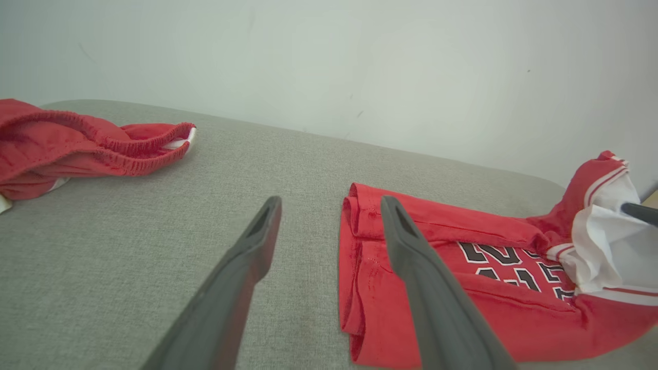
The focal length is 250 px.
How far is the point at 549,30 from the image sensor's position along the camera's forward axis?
53.4 centimetres

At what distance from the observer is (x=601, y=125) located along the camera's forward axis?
27.35 inches

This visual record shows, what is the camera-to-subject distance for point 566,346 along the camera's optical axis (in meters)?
0.198

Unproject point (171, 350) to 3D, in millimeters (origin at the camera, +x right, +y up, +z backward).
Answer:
(-33, -37, -51)

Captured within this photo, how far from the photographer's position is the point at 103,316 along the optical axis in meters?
0.146

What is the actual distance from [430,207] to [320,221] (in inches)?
4.67

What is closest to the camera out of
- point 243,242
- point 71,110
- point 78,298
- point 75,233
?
point 243,242

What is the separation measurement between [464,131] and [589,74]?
0.353m

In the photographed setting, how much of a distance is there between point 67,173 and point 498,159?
892 millimetres

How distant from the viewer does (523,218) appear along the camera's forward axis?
32.4 cm

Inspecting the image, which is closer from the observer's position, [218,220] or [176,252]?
[176,252]

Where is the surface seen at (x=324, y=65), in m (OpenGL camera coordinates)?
(-0.004, 0.237, -0.527)

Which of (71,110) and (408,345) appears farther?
(71,110)

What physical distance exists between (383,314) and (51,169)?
286 millimetres

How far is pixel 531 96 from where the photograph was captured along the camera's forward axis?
2.034 ft

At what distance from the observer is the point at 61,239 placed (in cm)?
17.4

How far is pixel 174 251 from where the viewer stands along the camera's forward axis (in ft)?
0.618
